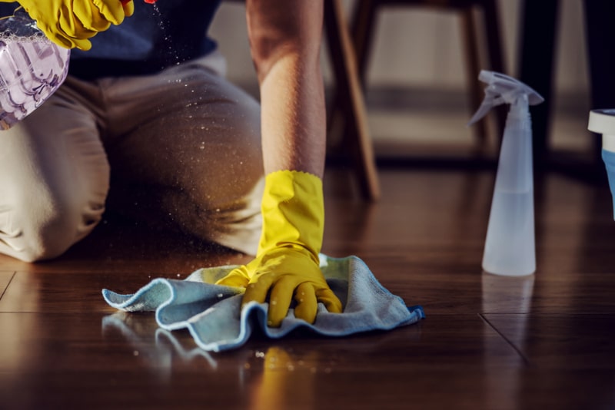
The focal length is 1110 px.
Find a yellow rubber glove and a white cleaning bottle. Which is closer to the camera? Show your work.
Yellow rubber glove: pixel (288, 250), depth ≈ 128.3 cm
White cleaning bottle: pixel (510, 180), depth ≈ 141.5 cm
Comparison: 128.3 < 141.5
Answer: yellow rubber glove
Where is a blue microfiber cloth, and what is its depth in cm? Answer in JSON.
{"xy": [238, 323], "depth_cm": 116.3}
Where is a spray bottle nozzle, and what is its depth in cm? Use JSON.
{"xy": [503, 93], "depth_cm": 139.8}
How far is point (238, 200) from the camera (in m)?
1.504
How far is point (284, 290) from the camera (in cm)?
119.7
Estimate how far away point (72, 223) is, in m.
1.435
